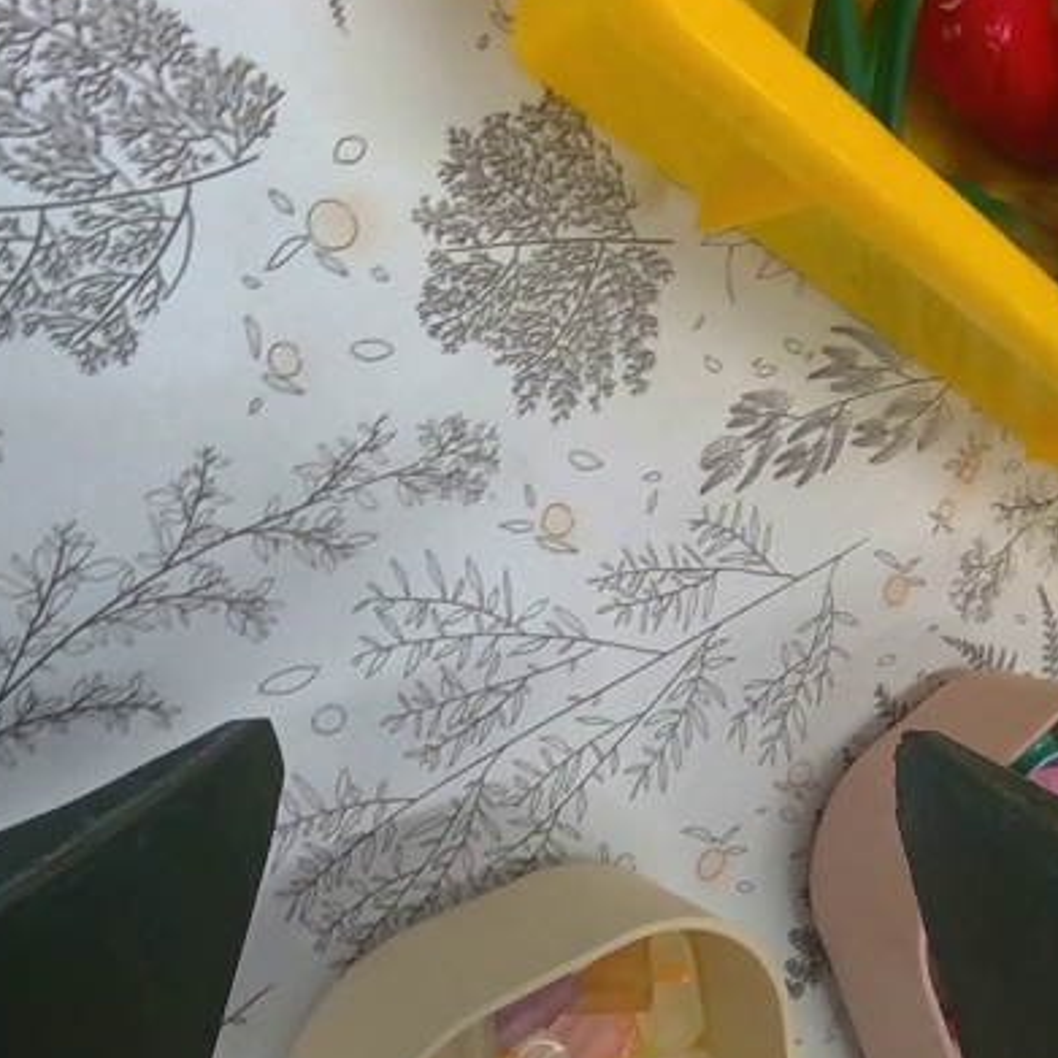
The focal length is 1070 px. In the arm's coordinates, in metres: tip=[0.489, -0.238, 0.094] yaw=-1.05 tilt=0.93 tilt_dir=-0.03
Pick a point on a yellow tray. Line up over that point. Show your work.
Yellow tray: at (683, 58)
Where the gripper would land: (381, 678)
Gap right in the image ≈ 0.023 m
Gap up in the image ≈ 0.100 m
Image right, in the arm's axes = (cos(yaw), sin(yaw)) = (cos(-1.05), sin(-1.05)) = (0.498, -0.867)
Image up, in the arm's axes = (-sin(yaw), cos(yaw)) = (0.867, 0.498)
Move = gap right × image right + gap up × image up = 0.023 × (0.498, -0.867) + 0.100 × (0.867, 0.498) = (0.098, 0.030) m
Target = tip + move = (0.489, -0.238) + (0.098, 0.030) = (0.587, -0.208) m
Length of the move = √(0.098² + 0.030²) = 0.102 m
Already lined up (within 0.02 m)? 0.102 ≥ 0.02, so no
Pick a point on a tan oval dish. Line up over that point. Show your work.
Tan oval dish: at (455, 967)
Where the gripper would land: (381, 678)
Gap right in the image ≈ 0.002 m
Gap up in the image ≈ -0.049 m
Image right, in the arm's axes = (cos(yaw), sin(yaw)) = (cos(-1.05), sin(-1.05)) = (0.498, -0.867)
Image up, in the arm's axes = (-sin(yaw), cos(yaw)) = (0.867, 0.498)
Move = gap right × image right + gap up × image up = 0.002 × (0.498, -0.867) + (-0.049) × (0.867, 0.498) = (-0.041, -0.026) m
Target = tip + move = (0.489, -0.238) + (-0.041, -0.026) = (0.448, -0.264) m
Length of the move = √((-0.041)² + (-0.026)²) = 0.049 m
Already lined up (within 0.02 m)? 0.049 ≥ 0.02, so no
